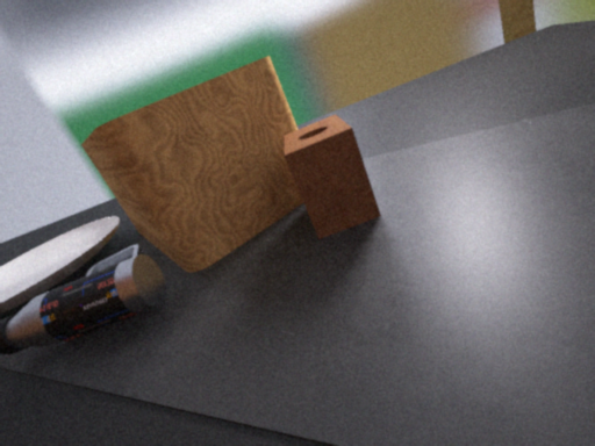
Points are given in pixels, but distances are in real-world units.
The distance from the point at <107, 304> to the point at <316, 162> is 0.19 m.
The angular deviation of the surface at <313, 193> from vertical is 0 deg.
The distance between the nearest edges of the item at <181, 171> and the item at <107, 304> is 0.02 m.
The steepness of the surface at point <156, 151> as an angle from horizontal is 90 deg.
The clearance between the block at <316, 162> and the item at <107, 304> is 0.14 m.
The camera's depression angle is 23 deg.
